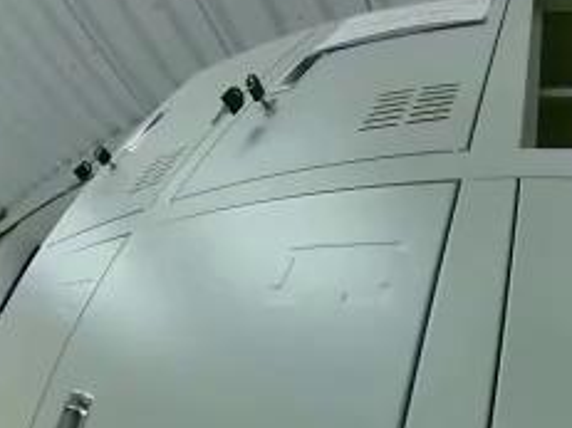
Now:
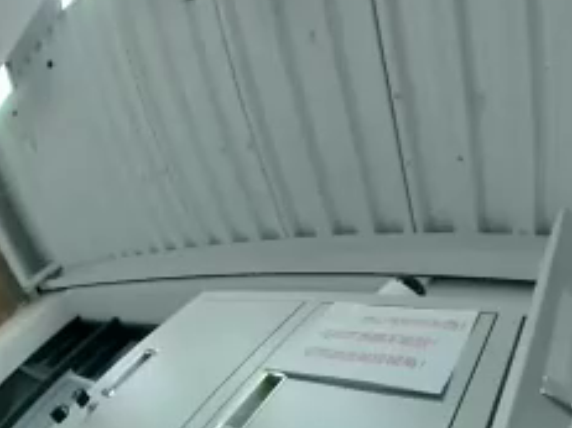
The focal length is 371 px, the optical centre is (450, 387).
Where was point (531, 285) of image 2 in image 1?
hidden
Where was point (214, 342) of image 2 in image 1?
[233, 75]
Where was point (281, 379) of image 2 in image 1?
[323, 55]
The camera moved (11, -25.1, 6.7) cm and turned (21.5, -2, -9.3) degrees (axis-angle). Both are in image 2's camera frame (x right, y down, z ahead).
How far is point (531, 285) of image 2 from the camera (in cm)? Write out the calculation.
Match in image 1: hidden, so can't triangulate
Estimated depth ≈ 139.7 cm
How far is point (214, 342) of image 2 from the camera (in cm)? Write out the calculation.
Match in image 1: (233, 75)
Lens distortion: too large to triangulate
Estimated depth ≈ 48.8 cm
